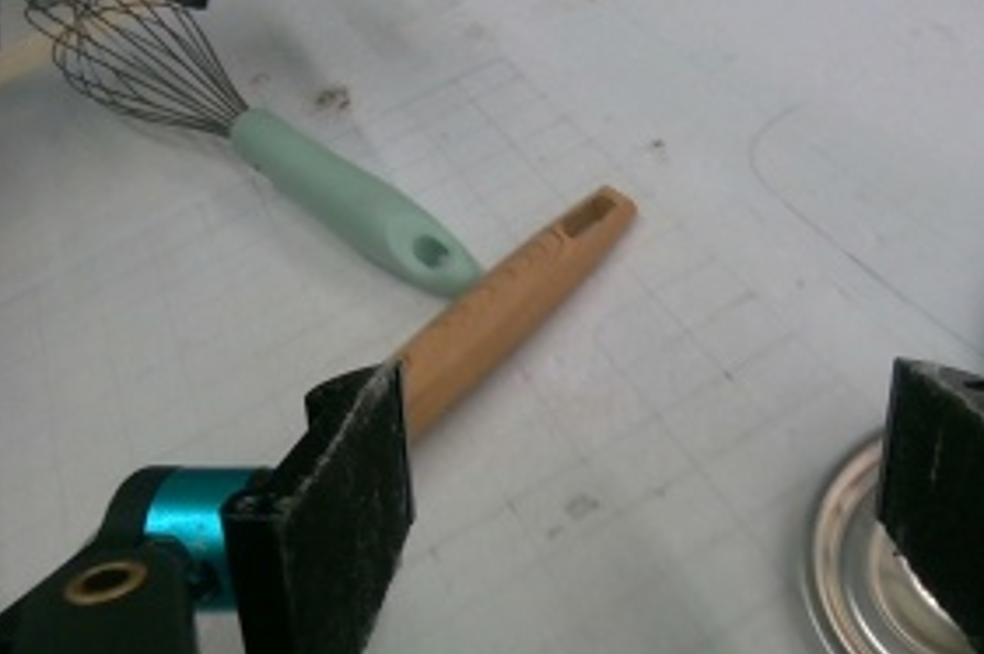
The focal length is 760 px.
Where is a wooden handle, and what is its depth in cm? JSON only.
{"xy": [499, 313], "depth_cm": 22.0}
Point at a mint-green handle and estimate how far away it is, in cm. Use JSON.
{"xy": [358, 204], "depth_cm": 25.7}
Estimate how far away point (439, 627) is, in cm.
19.0
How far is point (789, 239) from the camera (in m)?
0.241
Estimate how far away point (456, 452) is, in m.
0.218
